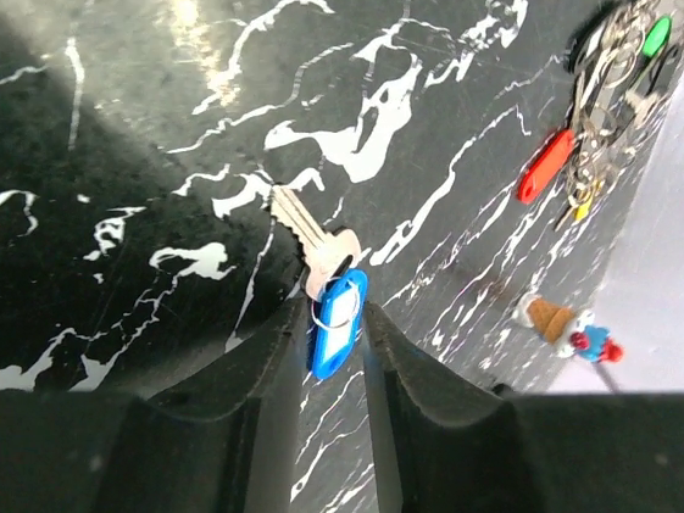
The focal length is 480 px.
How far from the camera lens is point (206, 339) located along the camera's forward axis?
127mm

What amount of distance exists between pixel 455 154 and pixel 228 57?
11.2cm

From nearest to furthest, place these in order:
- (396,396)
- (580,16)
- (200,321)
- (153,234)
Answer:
(396,396)
(153,234)
(200,321)
(580,16)

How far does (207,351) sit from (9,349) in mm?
50

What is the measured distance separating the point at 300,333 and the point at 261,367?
0.168 ft

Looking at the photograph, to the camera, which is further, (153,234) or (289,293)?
(289,293)

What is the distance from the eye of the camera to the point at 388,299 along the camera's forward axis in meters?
0.199

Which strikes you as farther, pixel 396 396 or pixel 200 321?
pixel 200 321

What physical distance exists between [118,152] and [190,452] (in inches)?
2.39

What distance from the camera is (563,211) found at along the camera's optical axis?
358 millimetres

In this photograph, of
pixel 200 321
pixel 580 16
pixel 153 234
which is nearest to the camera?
pixel 153 234

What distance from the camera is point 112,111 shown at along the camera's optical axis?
0.270 ft

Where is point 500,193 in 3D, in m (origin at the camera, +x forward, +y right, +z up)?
(0.239, 0.079, 0.032)

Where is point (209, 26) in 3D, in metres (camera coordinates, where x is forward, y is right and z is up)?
(0.088, -0.025, 0.043)

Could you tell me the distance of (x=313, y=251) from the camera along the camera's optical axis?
142mm

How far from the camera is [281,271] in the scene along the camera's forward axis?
0.138 meters

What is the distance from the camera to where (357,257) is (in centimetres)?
16.4

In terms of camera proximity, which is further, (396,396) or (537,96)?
(537,96)

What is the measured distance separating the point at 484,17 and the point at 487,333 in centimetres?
24.5

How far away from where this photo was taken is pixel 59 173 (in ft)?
0.263

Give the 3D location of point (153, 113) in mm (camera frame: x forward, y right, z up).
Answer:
(88, -35, 26)

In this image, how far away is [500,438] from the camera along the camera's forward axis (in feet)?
0.128

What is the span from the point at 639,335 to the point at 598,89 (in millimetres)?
673
